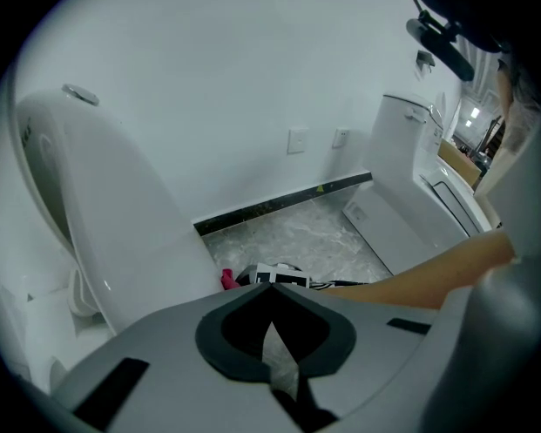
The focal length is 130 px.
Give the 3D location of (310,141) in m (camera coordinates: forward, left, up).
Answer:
(0.490, -0.164, 0.310)

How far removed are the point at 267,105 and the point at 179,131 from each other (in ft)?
0.891

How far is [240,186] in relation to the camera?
0.508 m

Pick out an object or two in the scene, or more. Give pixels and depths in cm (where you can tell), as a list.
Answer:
- dark skirting (281, 205): 68.2 cm
- toilet (109, 240)
- cloth (227, 279): 27.0 cm

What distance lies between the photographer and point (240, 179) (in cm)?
48.8

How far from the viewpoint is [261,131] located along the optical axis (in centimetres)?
39.4

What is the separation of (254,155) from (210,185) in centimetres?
19.3

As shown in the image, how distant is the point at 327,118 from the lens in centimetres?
43.8

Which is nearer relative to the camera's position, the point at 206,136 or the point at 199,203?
the point at 206,136

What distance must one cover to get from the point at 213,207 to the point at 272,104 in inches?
17.10

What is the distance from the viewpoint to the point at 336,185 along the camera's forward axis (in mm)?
777

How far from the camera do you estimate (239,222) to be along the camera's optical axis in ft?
2.089

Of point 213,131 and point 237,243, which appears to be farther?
point 237,243

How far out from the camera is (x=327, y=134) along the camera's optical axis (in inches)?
19.43

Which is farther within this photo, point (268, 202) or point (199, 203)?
point (268, 202)

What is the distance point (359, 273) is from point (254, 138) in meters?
0.675

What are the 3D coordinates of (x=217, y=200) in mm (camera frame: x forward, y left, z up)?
(509, 214, 64)

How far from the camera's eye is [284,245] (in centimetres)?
56.9
